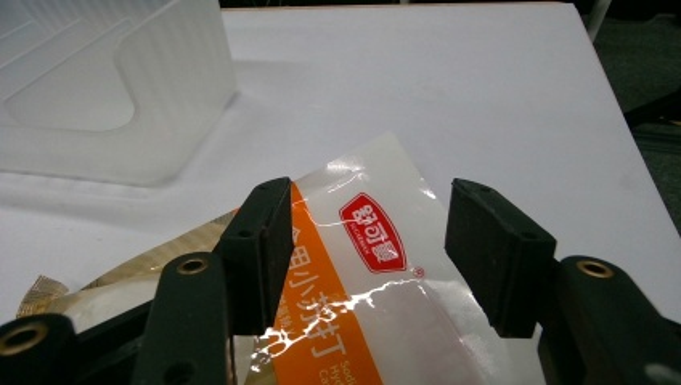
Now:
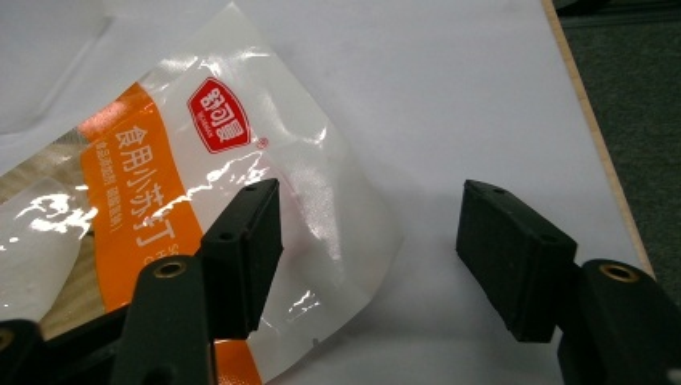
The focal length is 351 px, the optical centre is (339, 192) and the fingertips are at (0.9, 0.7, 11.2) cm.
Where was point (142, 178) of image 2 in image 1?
[304, 282]
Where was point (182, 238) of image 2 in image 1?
[352, 355]
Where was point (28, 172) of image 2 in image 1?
[182, 244]
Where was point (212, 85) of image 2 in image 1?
[365, 201]
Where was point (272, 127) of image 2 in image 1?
[426, 258]
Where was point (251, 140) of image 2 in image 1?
[407, 267]
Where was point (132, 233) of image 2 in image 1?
[306, 341]
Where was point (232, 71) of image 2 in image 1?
[384, 192]
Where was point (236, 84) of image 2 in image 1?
[389, 205]
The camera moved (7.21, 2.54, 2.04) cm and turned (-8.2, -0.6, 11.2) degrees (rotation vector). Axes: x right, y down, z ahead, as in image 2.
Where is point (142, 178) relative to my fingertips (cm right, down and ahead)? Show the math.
Match in image 1: (304, 282)
Lens distortion: small
With the camera's turn undone = (304, 282) rotated by (8.2, 0.6, -11.2) degrees = (321, 235)
Disparity in x = 321 - 142 = 179 px
Pixels from centre = 321 - 339 = -18 px
Depth = (focal length * move right - pixels from centre * move ahead) / disparity = (351 * 7.21 - (-18) * 2.04) / 179 = (2530.71 - (-36.72)) / 179 = 2567.43 / 179 = 14.3 cm
Right of the camera = (x - centre x) * depth / focal length = (142 - 339) * 14.3 / 351 = -8.0 cm
Down from the camera = (y - centre y) * depth / focal length = (178 - 192) * 14.3 / 351 = -0.6 cm
From the fingertips = (right, down, depth) - fingertips = (-8.0, -0.6, 14.3) - (0.9, 0.7, 11.2) = (-8.9, -1.3, 3.1) cm
Would closing now pinch that exact spot? no
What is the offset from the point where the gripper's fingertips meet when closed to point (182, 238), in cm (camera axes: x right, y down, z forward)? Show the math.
Match in image 1: (352, 355)
Lens distortion: small
With the camera's turn undone = (352, 355) rotated by (8.2, 0.6, -11.2) degrees = (380, 292)
Disparity in x = 380 - 182 = 198 px
Pixels from centre = 380 - 339 = 41 px
Depth = (focal length * move right - pixels from centre * move ahead) / disparity = (351 * 7.21 - 41 * 2.04) / 198 = (2530.71 - 83.64) / 198 = 2447.07 / 198 = 12.4 cm
Right of the camera = (x - centre x) * depth / focal length = (182 - 339) * 12.4 / 351 = -5.5 cm
Down from the camera = (y - centre y) * depth / focal length = (238 - 192) * 12.4 / 351 = 1.6 cm
From the fingertips = (right, down, depth) - fingertips = (-5.5, 1.6, 12.4) - (0.9, 0.7, 11.2) = (-6.4, 0.9, 1.2) cm
Would closing now pinch that exact spot? no
